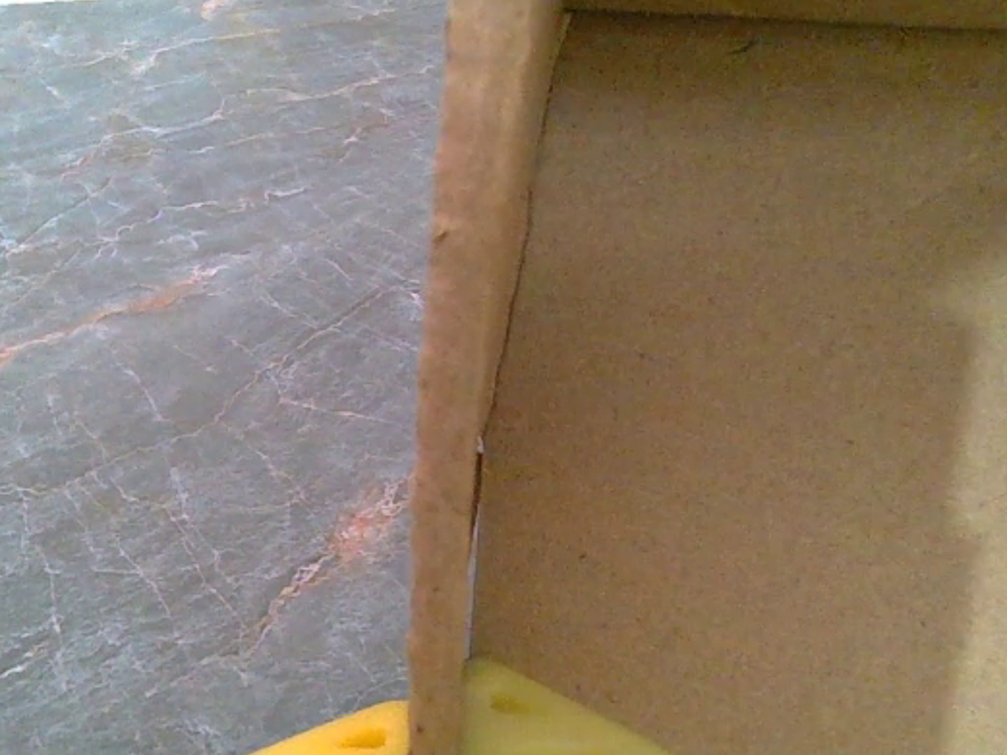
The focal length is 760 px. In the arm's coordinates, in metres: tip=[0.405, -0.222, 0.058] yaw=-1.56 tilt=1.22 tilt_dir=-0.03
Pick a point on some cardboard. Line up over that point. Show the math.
Cardboard: at (762, 427)
Spot straight below the gripper: (433, 715)
Error right in the image ≈ 0.043 m
Error up in the image ≈ 0.033 m
Image right, in the arm's axes = (cos(yaw), sin(yaw)) = (cos(-1.56), sin(-1.56)) = (0.011, -1.000)
Image up, in the arm's axes = (-sin(yaw), cos(yaw)) = (1.000, 0.011)
Move = error right × image right + error up × image up = 0.043 × (0.011, -1.000) + 0.033 × (1.000, 0.011) = (0.033, -0.043) m
New position = tip + move = (0.405, -0.222) + (0.033, -0.043) = (0.438, -0.265) m
Distance to move = √(0.033² + (-0.043)²) = 0.054 m
Lined up before moving (within 0.02 m)? 0.054 ≥ 0.02, so no
